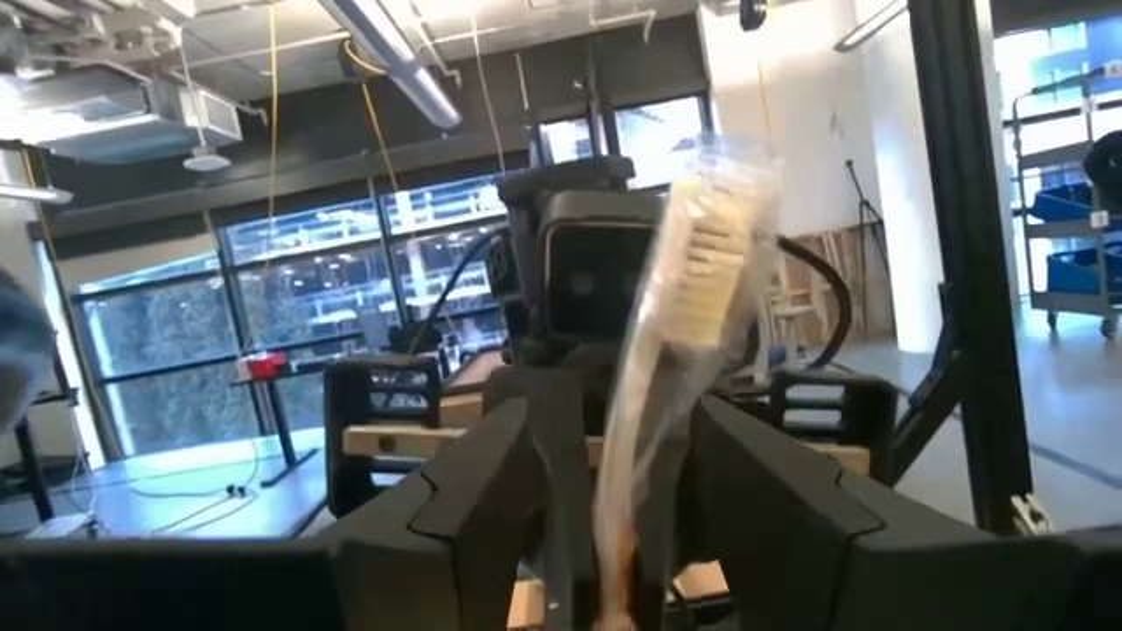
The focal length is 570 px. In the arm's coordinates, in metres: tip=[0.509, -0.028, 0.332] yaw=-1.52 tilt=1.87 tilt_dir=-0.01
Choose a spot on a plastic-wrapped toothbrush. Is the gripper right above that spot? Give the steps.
Plastic-wrapped toothbrush: pixel (710, 260)
Going straight down, the gripper lands at: (630, 498)
Offset right in the image ~ 0.022 m
Offset up in the image ~ -0.008 m, after correcting for the viewing angle (in raw pixels, the point is above the landing spot)
Image right, in the arm's axes = (cos(yaw), sin(yaw)) = (cos(-1.52), sin(-1.52)) = (0.051, -0.999)
Image up, in the arm's axes = (-sin(yaw), cos(yaw)) = (0.999, 0.051)
Move = offset right * image right + offset up * image up = 0.022 * (0.051, -0.999) + (-0.008) * (0.999, 0.051) = (-0.007, -0.022) m
Goal = tip + move = (0.509, -0.028) + (-0.007, -0.022) = (0.502, -0.050) m
Length of the move = sqrt((-0.007)**2 + (-0.022)**2) = 0.023 m
Lined up (within 0.02 m)? 0.023 >= 0.02, so no
